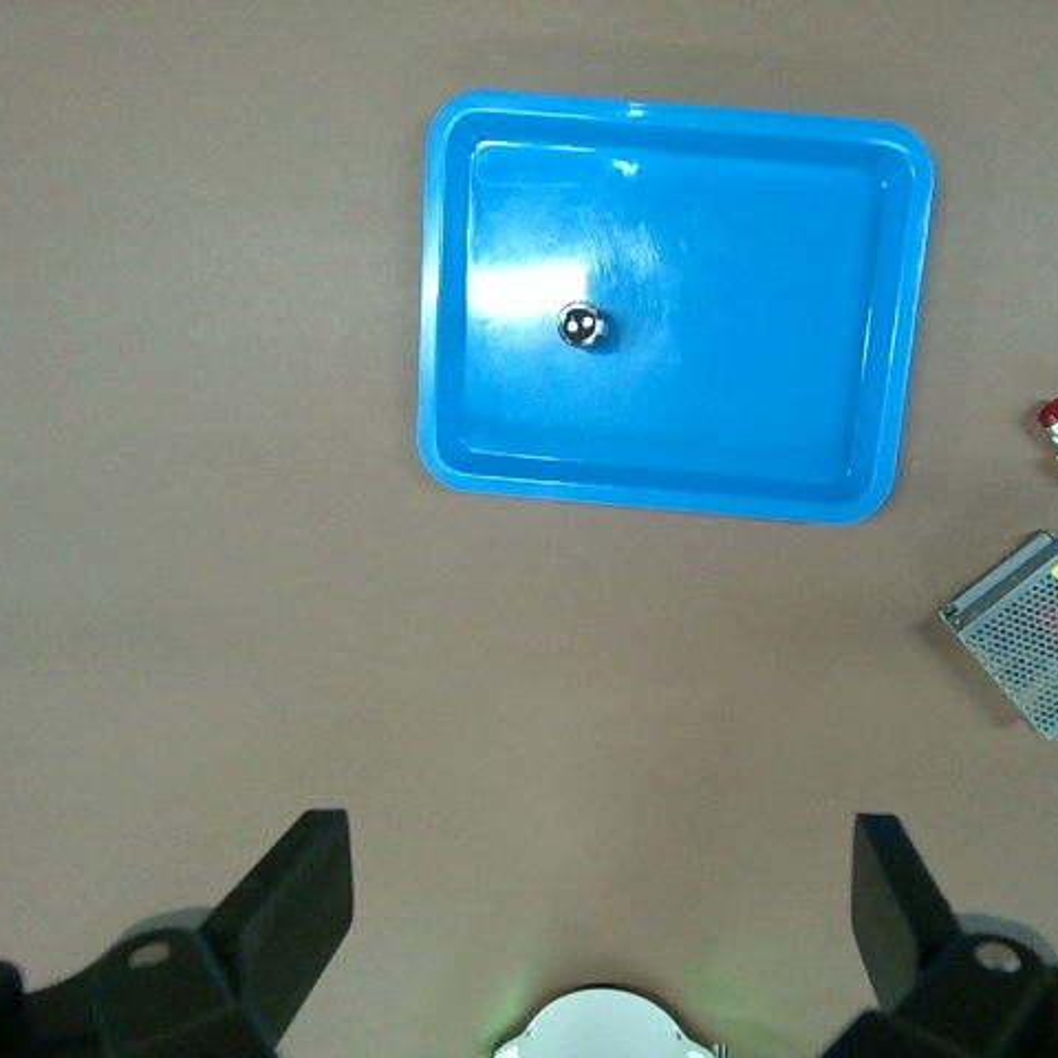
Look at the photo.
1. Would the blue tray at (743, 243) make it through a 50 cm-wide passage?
Yes
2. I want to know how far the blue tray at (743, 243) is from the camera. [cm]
About 58.9 cm
